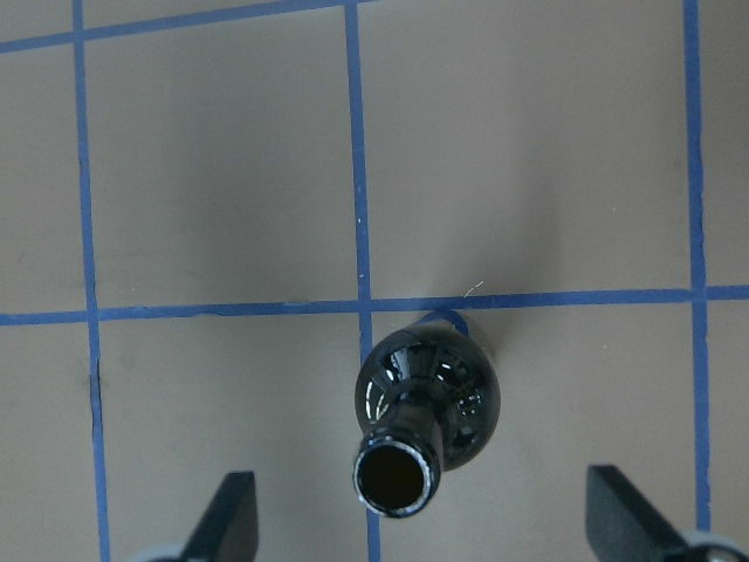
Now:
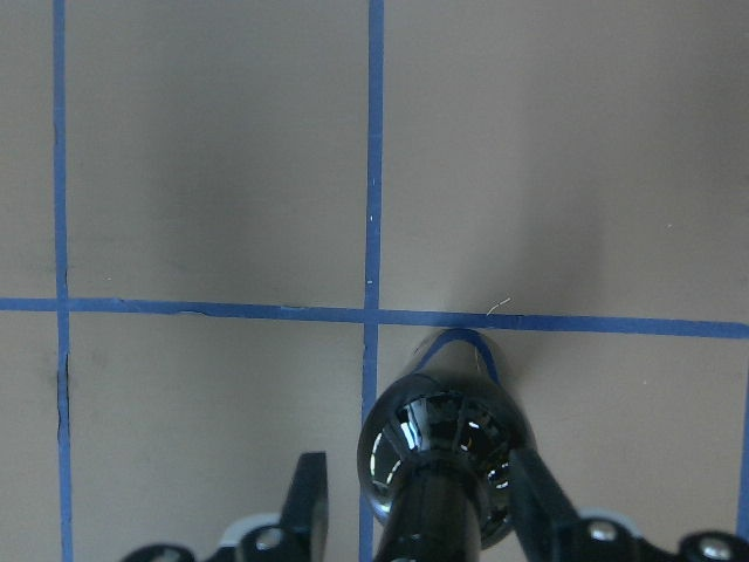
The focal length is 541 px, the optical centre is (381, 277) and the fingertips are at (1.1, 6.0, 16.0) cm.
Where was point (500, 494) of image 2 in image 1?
[467, 419]
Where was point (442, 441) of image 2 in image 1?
[421, 378]
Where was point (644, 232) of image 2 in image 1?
[594, 216]
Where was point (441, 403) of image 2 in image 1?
[419, 350]
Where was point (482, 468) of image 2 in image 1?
[453, 397]
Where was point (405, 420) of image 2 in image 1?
[389, 367]
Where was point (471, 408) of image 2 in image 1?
[444, 353]
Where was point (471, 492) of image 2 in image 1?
[439, 415]
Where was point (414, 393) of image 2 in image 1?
[397, 345]
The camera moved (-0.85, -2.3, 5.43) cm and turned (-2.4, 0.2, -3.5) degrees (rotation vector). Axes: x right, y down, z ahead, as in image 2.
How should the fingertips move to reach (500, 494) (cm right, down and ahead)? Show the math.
In image 1: (467, 419)
Lens distortion: small
With the camera's turn undone = (467, 419) rotated by (2.4, -0.2, 3.5) degrees = (456, 400)
Parallax in y = 400 - 494 = -94 px
Pixels from centre = 400 - 277 = 123 px
Depth = (focal length * move down - pixels from centre * move ahead) / parallax = (541 * (-2.3) - 123 * 5.43) / (-94) = (-1244.3 - 667.89) / (-94) = -1912.19 / (-94) = 20.3 cm
Right of the camera = (x - centre x) * depth / focal length = (500 - 381) * 20.3 / 541 = 4.5 cm
Down from the camera = (y - centre y) * depth / focal length = (494 - 277) * 20.3 / 541 = 8.1 cm
From the fingertips = (right, down, depth) - fingertips = (4.5, 8.1, 20.3) - (1.1, 6.0, 16.0) = (3.4, 2.1, 4.3) cm
Between the fingers? no
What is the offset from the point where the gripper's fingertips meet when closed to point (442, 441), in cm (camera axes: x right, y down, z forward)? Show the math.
In image 1: (421, 378)
Lens distortion: small
With the camera's turn undone = (421, 378) rotated by (2.4, -0.2, 3.5) degrees = (413, 357)
Parallax in y = 357 - 441 = -84 px
Pixels from centre = 357 - 277 = 80 px
Depth = (focal length * move down - pixels from centre * move ahead) / parallax = (541 * (-2.3) - 80 * 5.43) / (-84) = (-1244.3 - 434.4) / (-84) = -1678.7 / (-84) = 20.0 cm
Right of the camera = (x - centre x) * depth / focal length = (442 - 381) * 20.0 / 541 = 2.3 cm
Down from the camera = (y - centre y) * depth / focal length = (441 - 277) * 20.0 / 541 = 6.1 cm
From the fingertips = (right, down, depth) - fingertips = (2.3, 6.1, 20.0) - (1.1, 6.0, 16.0) = (1.2, 0.1, 4.0) cm
Between the fingers? no
